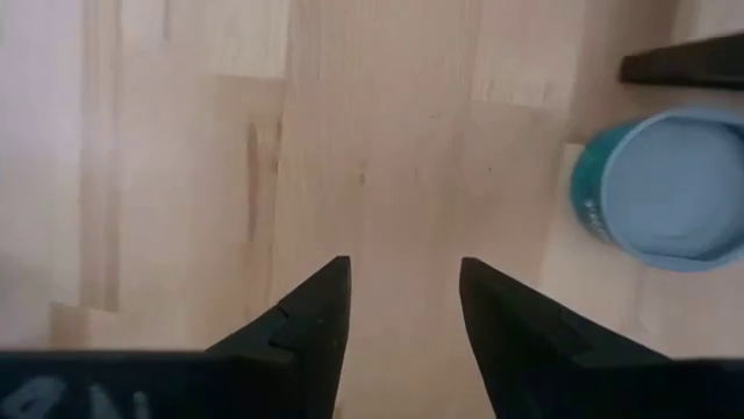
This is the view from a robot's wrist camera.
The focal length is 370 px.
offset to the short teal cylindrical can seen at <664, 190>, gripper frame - 4.4 inches right, then 0.4 inches up, then 2.0 inches forward
